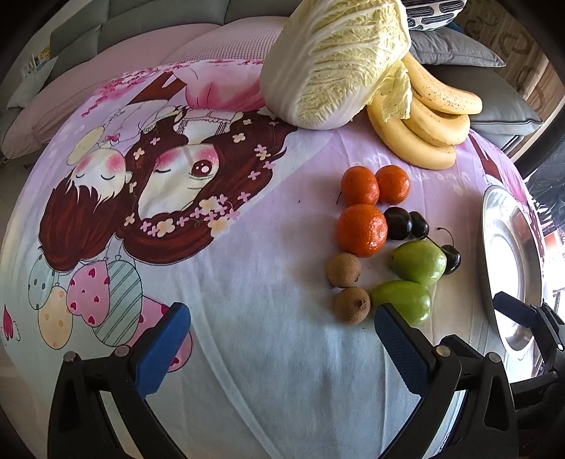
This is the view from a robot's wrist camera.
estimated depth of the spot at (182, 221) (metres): 0.165
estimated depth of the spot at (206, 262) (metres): 0.155
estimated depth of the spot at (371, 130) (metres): 0.221
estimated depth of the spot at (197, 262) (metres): 0.154
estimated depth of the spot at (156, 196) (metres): 0.171
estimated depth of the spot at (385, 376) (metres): 0.132
